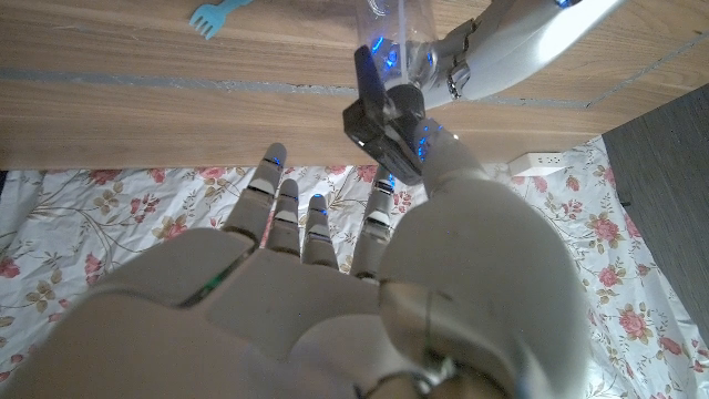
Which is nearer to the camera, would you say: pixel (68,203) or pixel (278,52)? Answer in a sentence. I'd say pixel (278,52).
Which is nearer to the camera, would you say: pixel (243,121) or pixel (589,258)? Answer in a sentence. I'd say pixel (243,121).
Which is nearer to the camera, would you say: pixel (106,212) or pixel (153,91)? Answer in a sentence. I'd say pixel (153,91).
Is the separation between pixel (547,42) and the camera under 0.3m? yes
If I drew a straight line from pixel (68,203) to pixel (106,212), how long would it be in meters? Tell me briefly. Around 0.069m.
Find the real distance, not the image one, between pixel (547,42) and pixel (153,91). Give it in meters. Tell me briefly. Roughly 0.438m.
